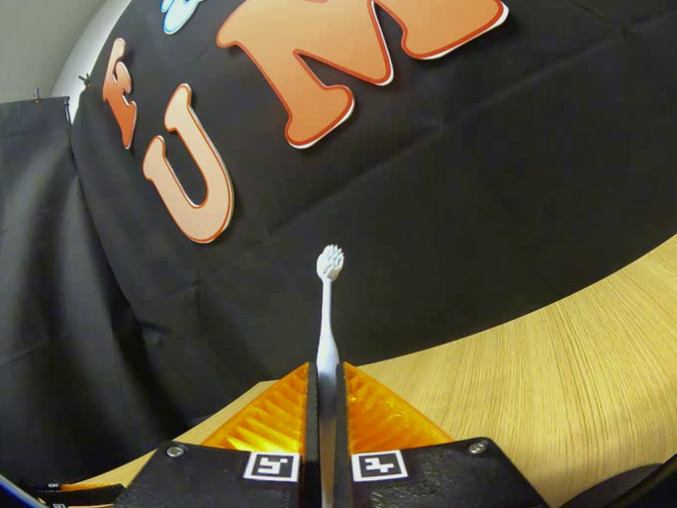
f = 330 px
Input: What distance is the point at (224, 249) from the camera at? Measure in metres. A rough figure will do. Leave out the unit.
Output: 0.59
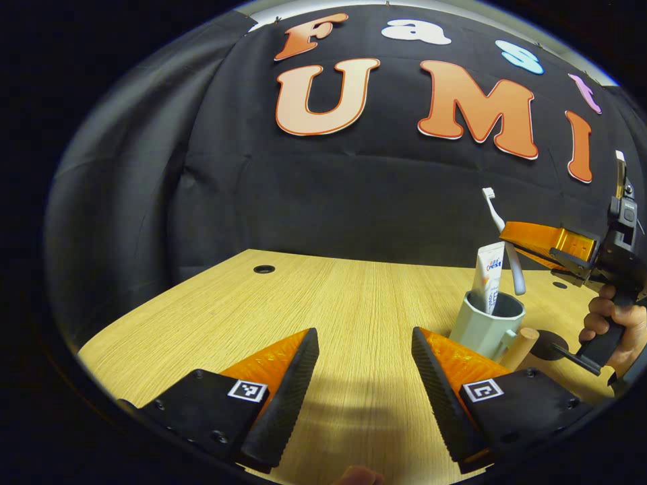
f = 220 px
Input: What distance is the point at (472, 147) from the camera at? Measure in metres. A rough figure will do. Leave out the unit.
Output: 0.41
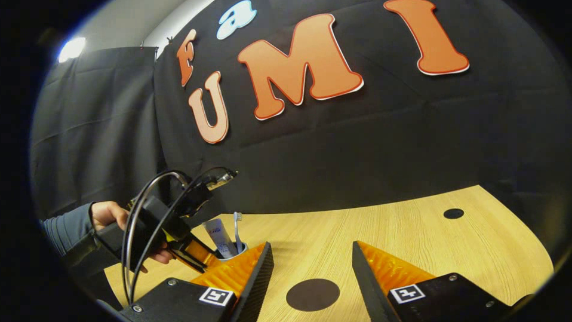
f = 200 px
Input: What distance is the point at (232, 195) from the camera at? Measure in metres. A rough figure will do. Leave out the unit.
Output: 0.83
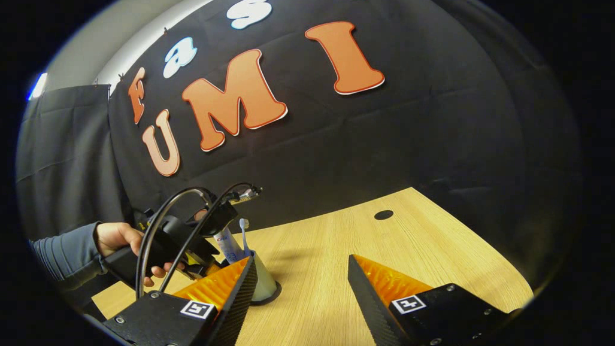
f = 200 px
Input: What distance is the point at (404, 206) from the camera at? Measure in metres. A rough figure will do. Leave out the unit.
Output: 0.47
